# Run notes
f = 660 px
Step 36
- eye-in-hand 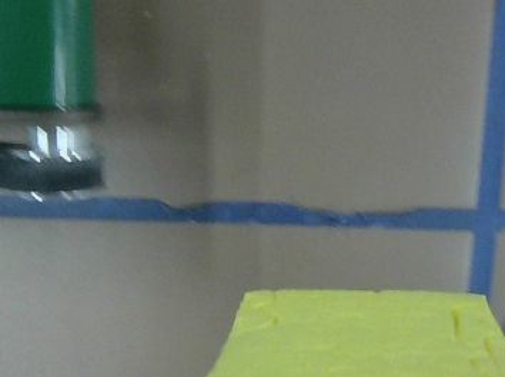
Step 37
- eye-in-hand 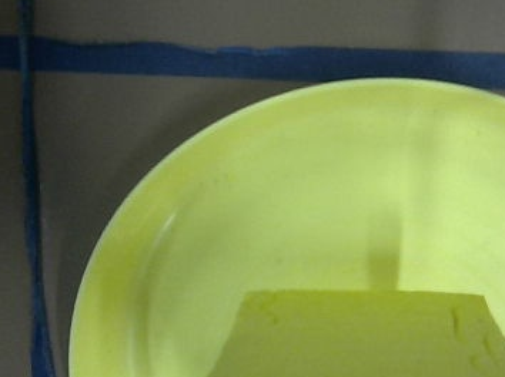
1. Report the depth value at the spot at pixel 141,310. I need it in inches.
~8.5 in
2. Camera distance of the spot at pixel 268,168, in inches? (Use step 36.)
~10.7 in
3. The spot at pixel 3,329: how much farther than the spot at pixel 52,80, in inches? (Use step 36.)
~3.7 in
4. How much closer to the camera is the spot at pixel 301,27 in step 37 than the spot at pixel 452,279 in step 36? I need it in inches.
3.3 in
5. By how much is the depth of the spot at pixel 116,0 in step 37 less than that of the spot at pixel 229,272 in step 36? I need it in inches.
3.2 in
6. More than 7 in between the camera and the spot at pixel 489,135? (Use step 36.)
yes
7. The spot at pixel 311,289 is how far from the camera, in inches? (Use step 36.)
~11.2 in
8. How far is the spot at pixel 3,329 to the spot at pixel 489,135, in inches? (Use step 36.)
~8.9 in
